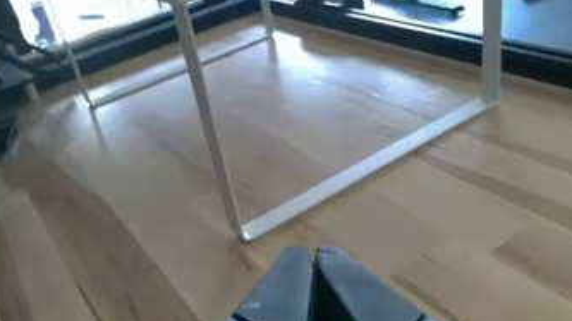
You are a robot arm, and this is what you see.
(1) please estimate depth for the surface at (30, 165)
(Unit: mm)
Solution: Estimated at 463 millimeters.
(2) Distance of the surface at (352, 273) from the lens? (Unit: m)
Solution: I'd say 0.091 meters.
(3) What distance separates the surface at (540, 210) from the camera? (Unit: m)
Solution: Around 0.310 meters.
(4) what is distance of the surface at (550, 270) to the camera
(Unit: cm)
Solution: 27.0 centimeters or so.
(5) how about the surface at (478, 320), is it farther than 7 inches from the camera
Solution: Yes
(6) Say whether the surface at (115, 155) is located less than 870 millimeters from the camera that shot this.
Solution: Yes
